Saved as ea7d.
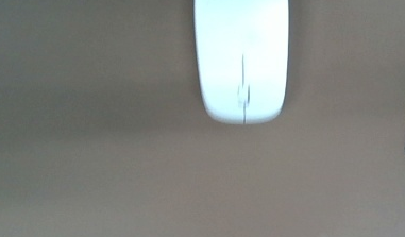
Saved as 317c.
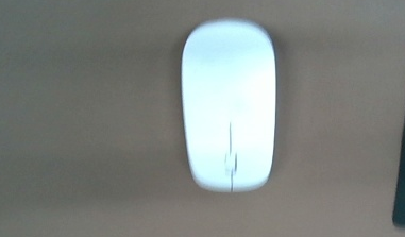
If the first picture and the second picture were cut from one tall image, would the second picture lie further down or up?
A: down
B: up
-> B: up
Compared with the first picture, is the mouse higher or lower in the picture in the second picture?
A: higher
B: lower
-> B: lower
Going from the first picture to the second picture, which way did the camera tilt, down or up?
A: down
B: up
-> B: up
